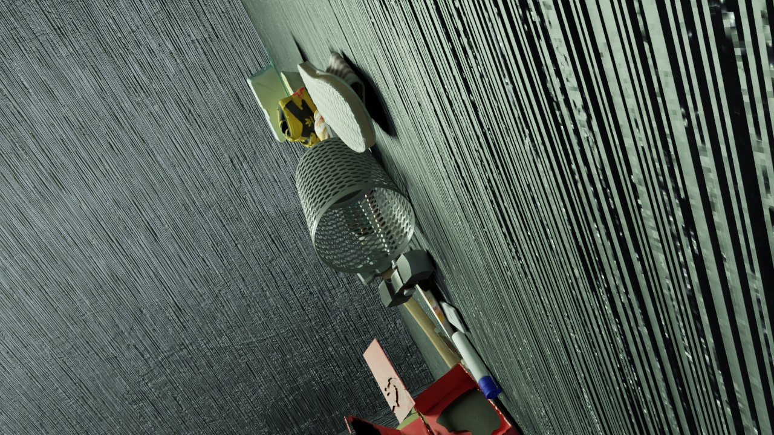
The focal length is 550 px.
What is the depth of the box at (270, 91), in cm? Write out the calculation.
Edge pixels: (267, 51), (283, 142)
True size across the view ≈ 21.5 cm
Size in pixels = √((283 - 267)² + (142 - 51)²) = 92 px
Depth = focal length × true size / size in pixels = 550 × 21.5 / 92 = 128.5 cm
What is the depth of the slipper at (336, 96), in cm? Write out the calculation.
Edge pixels: (330, 57), (374, 145)
True size across the view ≈ 13.6 cm
Size in pixels = √((374 - 330)² + (145 - 57)²) = 98 px
Depth = focal length × true size / size in pixels = 550 × 13.6 / 98 = 76.3 cm
